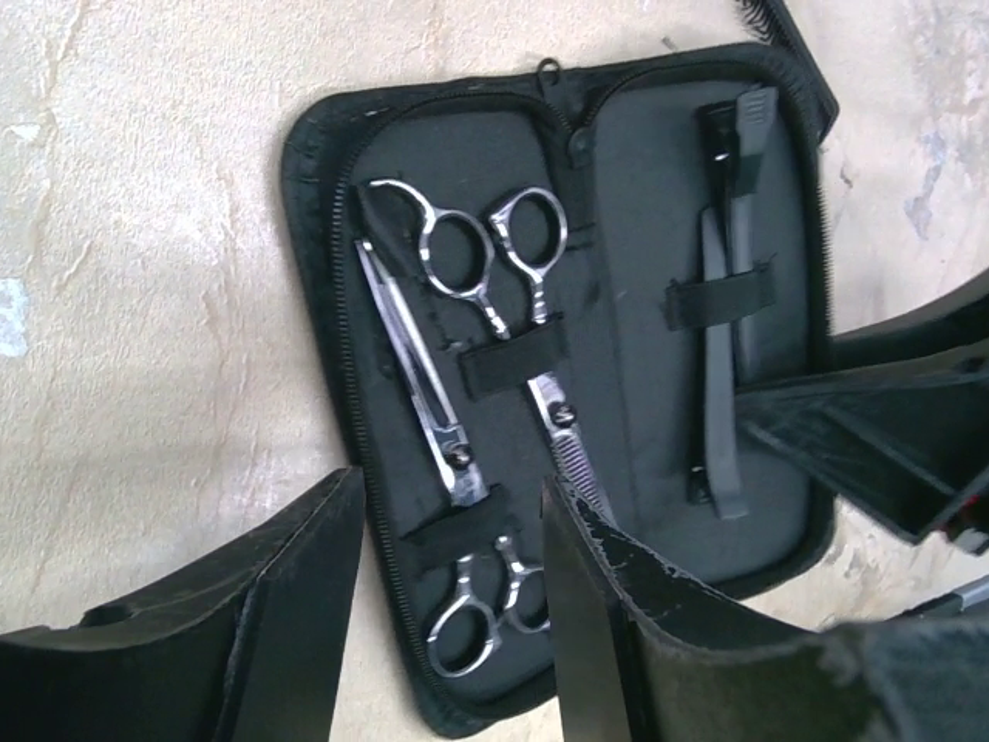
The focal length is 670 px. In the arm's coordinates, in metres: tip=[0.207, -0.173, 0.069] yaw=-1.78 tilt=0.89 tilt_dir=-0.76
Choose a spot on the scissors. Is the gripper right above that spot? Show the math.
Scissors: pixel (441, 428)
Where the gripper would land: (358, 441)
Gap right in the picture ≈ 0.027 m
Gap up in the picture ≈ 0.002 m
Picture right, in the arm's axes = (cos(yaw), sin(yaw)) = (cos(-1.78), sin(-1.78)) = (-0.208, -0.978)
Picture up, in the arm's axes = (-sin(yaw), cos(yaw)) = (0.978, -0.208)
Move = gap right · picture right + gap up · picture up = 0.027 · (-0.208, -0.978) + 0.002 · (0.978, -0.208) = (-0.004, -0.027) m
Target = tip + move = (0.207, -0.173) + (-0.004, -0.027) = (0.203, -0.200) m
Distance to move = √((-0.004)² + (-0.027)²) = 0.027 m
Lined up (within 0.02 m)? 0.027 ≥ 0.02, so no
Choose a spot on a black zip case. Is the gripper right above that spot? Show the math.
Black zip case: pixel (669, 139)
Where the gripper would land: (358, 441)
Gap right in the picture ≈ 0.117 m
Gap up in the picture ≈ 0.098 m
Picture right, in the arm's axes = (cos(yaw), sin(yaw)) = (cos(-1.78), sin(-1.78)) = (-0.208, -0.978)
Picture up, in the arm's axes = (-sin(yaw), cos(yaw)) = (0.978, -0.208)
Move = gap right · picture right + gap up · picture up = 0.117 · (-0.208, -0.978) + 0.098 · (0.978, -0.208) = (0.072, -0.135) m
Target = tip + move = (0.207, -0.173) + (0.072, -0.135) = (0.279, -0.308) m
Distance to move = √(0.072² + (-0.135)²) = 0.153 m
Lined up (within 0.02 m)? 0.153 ≥ 0.02, so no
